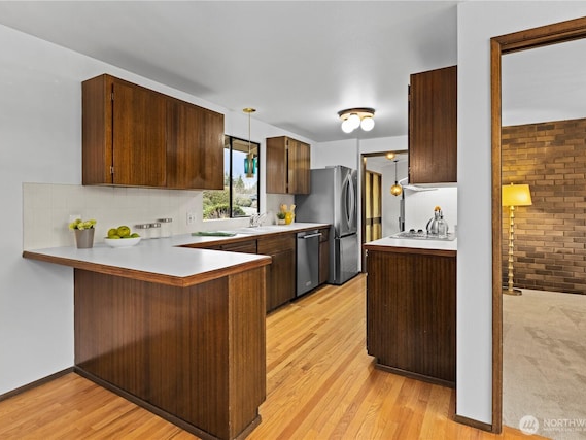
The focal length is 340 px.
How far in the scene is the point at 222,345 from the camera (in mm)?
1665

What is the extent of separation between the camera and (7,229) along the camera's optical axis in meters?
2.10

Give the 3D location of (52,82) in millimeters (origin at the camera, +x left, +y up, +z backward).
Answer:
(1697, 964, -2331)

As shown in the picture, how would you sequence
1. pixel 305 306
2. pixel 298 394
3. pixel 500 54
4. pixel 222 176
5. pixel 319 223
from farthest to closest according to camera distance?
pixel 319 223 → pixel 305 306 → pixel 222 176 → pixel 298 394 → pixel 500 54

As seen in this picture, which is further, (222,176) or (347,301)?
(347,301)

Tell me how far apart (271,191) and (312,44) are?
8.26 ft

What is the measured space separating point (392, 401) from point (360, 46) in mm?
2385

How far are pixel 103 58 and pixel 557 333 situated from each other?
13.6 feet

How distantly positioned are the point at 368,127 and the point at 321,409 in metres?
3.02

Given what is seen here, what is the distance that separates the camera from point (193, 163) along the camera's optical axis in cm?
305

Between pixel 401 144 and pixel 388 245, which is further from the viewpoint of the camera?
pixel 401 144

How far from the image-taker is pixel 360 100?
12.0ft

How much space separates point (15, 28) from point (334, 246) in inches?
161

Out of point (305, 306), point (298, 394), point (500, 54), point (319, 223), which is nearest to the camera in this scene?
point (500, 54)

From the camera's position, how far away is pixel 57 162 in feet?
7.73

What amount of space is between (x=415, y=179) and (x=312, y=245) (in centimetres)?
237

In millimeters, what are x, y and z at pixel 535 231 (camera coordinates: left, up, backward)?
(-1721, -81, -2449)

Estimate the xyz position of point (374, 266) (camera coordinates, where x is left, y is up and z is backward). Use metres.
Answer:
(-0.60, -0.34, -2.52)

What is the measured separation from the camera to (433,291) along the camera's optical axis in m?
2.28

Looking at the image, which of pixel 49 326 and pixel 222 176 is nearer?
pixel 49 326

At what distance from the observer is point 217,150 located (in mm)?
3323

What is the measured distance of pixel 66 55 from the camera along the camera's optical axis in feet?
7.90

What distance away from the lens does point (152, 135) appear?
265cm
